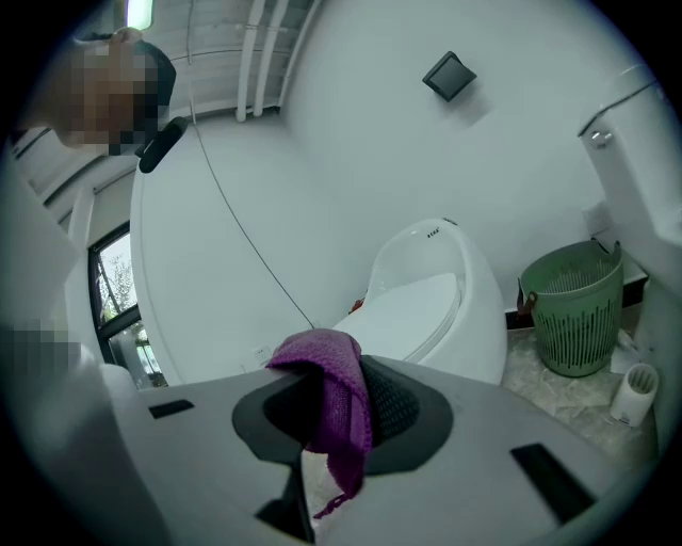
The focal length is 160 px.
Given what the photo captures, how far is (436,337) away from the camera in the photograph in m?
0.221

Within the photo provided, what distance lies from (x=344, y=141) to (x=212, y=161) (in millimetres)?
1111

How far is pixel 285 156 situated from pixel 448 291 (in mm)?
1665

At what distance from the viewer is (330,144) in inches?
41.19

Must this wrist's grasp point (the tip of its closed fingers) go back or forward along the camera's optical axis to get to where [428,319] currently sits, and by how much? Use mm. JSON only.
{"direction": "forward", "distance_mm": 157}

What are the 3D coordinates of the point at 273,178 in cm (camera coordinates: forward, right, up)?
(115.0, -57.0, 76.8)

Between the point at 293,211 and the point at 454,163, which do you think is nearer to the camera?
the point at 454,163

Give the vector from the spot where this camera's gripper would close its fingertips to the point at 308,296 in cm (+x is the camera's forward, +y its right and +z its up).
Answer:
(90.6, -21.5, -10.3)

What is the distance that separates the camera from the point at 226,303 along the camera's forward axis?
807 millimetres

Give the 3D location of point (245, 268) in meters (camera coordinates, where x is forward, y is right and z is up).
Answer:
(0.904, -0.599, 0.027)

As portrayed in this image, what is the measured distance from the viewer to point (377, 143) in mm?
771

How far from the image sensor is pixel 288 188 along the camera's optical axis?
117.8 centimetres

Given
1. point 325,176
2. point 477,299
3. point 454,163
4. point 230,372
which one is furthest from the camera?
point 325,176

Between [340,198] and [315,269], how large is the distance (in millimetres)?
599

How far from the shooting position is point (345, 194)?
1144mm

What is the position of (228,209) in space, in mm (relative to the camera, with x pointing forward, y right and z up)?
(946, -799, 440)

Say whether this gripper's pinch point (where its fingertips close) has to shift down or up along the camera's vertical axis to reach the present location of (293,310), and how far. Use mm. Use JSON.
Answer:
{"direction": "down", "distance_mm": 181}

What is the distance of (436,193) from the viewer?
66.1 cm

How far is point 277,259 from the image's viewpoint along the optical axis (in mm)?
997

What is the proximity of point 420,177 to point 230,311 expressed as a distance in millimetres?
1247

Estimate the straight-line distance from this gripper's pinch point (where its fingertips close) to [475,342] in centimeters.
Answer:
30.0

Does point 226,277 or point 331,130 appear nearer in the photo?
point 226,277

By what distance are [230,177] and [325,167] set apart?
0.770m

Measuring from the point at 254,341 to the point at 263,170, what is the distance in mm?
1304

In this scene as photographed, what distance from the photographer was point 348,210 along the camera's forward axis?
119.2 cm

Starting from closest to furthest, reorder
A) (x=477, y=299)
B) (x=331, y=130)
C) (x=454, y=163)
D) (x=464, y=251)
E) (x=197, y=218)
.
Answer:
(x=477, y=299) → (x=464, y=251) → (x=454, y=163) → (x=197, y=218) → (x=331, y=130)
